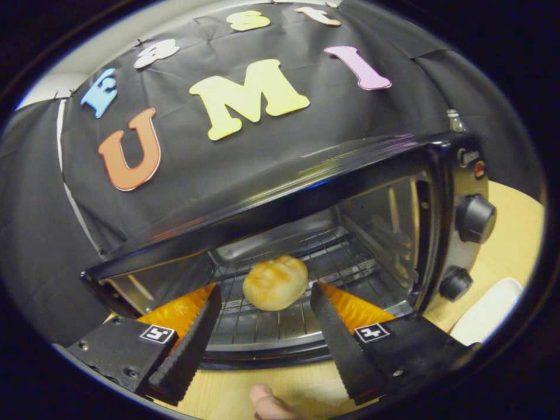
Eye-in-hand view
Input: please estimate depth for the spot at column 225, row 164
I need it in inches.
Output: 21.5
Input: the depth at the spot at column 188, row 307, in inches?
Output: 3.8
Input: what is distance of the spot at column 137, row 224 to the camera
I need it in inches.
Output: 21.9
